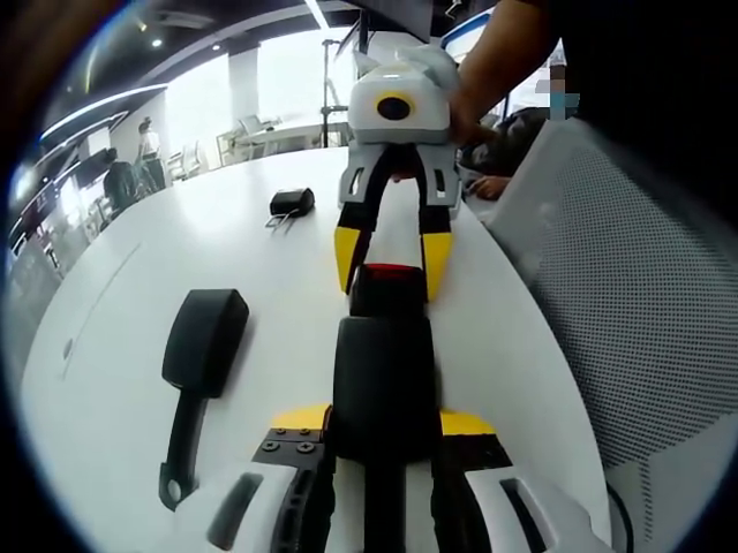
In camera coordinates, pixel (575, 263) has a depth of 16.5 centimetres.
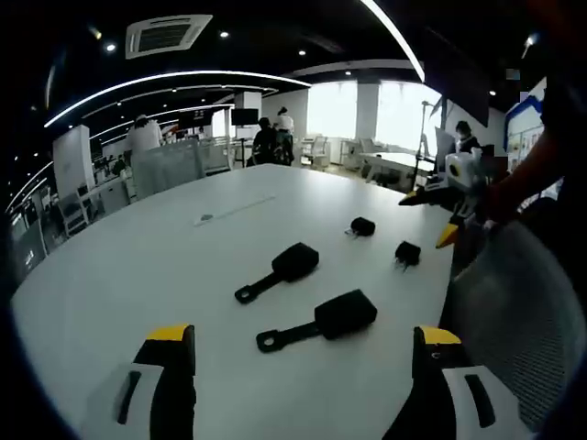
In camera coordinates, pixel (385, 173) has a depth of 224.8 centimetres.
